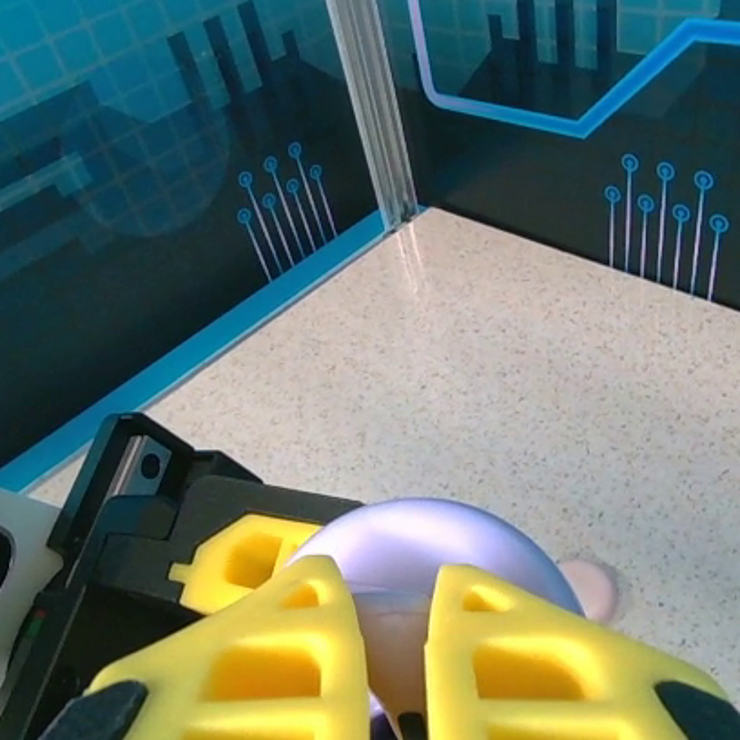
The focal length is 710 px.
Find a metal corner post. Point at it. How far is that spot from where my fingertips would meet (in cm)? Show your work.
Where the fingertips would meet: at (397, 604), depth: about 9.3 cm
Metal corner post: at (378, 89), depth: about 86.3 cm
Forward = object depth - fingertip depth = 86.3 - 9.3 = 77.0 cm
Right of the fingertips: about -1.2 cm
Down from the fingertips: about -34.1 cm
Straight-line distance = sqrt(forward^2 + right^2 + down^2) = sqrt(77.0^2 + (-1.2)^2 + (-34.1)^2) = 84.2 cm
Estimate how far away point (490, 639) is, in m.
0.07
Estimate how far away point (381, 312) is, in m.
0.78
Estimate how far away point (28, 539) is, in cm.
14.5
